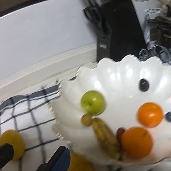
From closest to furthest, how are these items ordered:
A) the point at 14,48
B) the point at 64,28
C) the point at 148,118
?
the point at 148,118
the point at 14,48
the point at 64,28

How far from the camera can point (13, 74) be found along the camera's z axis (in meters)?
0.467

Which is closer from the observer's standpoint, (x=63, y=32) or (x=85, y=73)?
(x=85, y=73)

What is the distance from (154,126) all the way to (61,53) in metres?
0.388

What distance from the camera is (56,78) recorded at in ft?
1.619

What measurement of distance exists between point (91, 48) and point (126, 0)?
0.211m

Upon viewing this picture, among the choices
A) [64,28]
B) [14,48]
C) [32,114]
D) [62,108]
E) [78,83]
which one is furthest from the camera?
[64,28]

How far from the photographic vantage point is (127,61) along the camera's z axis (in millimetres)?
359

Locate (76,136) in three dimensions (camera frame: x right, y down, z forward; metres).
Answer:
(-0.016, 0.080, 0.231)

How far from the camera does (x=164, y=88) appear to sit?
0.308 meters

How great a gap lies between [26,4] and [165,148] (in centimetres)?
53.0

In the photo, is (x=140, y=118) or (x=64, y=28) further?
(x=64, y=28)

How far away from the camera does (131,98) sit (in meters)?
0.326

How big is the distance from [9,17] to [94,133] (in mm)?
408

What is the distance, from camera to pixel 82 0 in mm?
451

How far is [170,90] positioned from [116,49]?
8.33 inches

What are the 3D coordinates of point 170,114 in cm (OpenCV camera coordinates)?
(15.3, 5.2, 24.2)

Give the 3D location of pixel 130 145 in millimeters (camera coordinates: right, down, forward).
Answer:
(59, 81, 187)

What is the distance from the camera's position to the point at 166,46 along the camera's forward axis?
464 mm

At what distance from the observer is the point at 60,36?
483mm

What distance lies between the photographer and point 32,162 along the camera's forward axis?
0.243 meters

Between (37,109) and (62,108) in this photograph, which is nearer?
(62,108)
